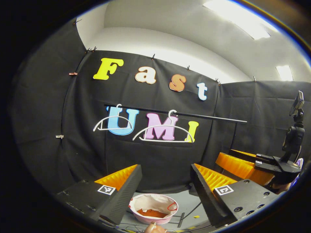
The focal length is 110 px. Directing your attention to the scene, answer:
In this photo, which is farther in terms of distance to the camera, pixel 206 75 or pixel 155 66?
pixel 206 75

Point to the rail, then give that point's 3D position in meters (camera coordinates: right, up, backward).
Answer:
(186, 114), at (0.168, 0.011, -0.539)

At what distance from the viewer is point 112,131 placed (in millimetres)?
974

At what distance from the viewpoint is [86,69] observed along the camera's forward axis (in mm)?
886

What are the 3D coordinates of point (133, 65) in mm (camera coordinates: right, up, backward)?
(-275, 664, -1046)

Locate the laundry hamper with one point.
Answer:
[153,207]

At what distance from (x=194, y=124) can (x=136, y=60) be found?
1.15 m

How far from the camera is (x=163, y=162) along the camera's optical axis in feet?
3.61

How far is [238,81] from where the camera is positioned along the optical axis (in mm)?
1716

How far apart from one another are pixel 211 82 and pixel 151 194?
1.72m

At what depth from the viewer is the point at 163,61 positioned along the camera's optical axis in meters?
1.15

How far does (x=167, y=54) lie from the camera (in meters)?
1.42

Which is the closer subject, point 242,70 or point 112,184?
point 112,184

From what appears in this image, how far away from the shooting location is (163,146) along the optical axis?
1099 millimetres

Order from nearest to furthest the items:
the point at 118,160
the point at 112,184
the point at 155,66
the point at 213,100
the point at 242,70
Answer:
the point at 112,184
the point at 118,160
the point at 155,66
the point at 213,100
the point at 242,70

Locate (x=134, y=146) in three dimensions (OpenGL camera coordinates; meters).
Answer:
(-0.227, -0.356, -1.026)

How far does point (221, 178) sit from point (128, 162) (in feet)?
3.64

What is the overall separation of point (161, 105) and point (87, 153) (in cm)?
104.0

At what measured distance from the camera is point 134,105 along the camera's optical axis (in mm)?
1047
